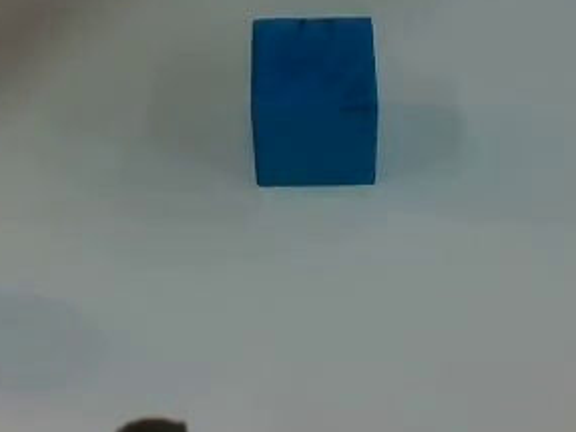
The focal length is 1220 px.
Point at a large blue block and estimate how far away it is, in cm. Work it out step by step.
Location: (314, 103)
Opposite edges: (315, 19), (315, 185)
Size in the image = 185 - 19 = 166 px
True size: about 6.8 cm
Depth = focal length * true size / size in the image = 1220 * 6.8 / 166 = 50.0 cm
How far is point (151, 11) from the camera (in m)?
0.580
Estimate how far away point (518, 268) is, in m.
0.473
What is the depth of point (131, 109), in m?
0.539
